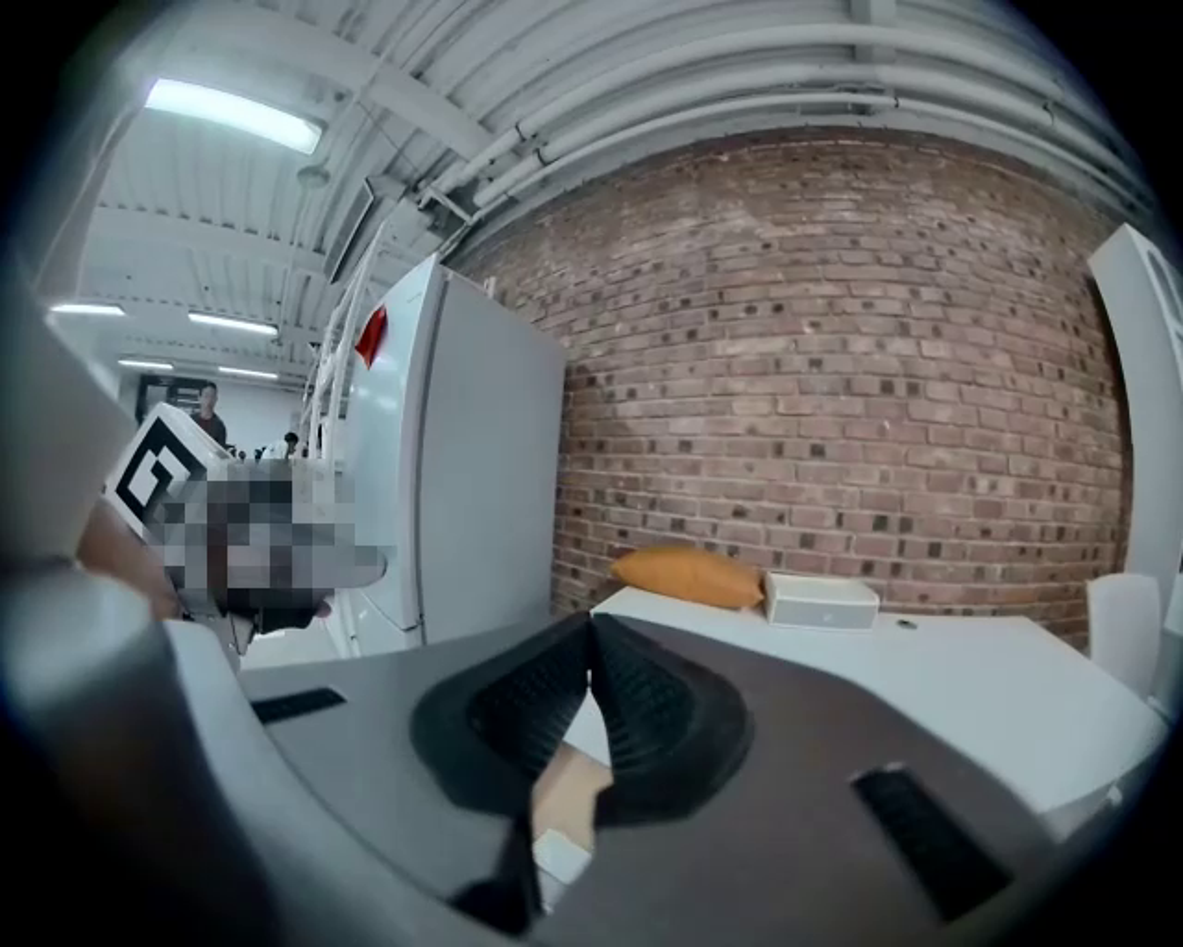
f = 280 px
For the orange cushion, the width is 12.7 cm.
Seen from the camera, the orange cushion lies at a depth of 62.9 cm.
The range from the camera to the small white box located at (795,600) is 49.5 cm.
